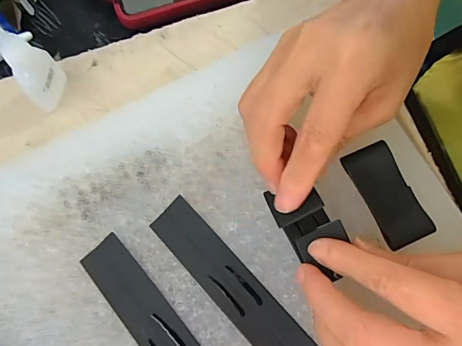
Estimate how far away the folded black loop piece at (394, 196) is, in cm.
22.0
